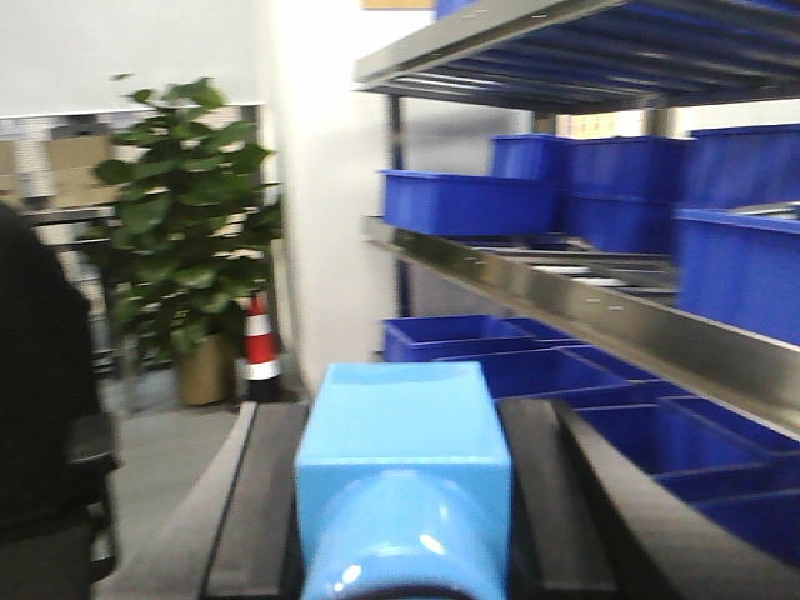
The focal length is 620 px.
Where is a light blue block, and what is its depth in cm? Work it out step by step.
Location: (403, 419)
Opposite edges: (295, 481), (513, 481)
Size in the image = 513 − 295 = 218 px
True size ≈ 3.1 cm
Distance = focal length × true size / size in the image = 620 × 3.1 / 218 = 8.8 cm
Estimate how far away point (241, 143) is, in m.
2.78
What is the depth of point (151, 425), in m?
2.67
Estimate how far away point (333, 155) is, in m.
2.35
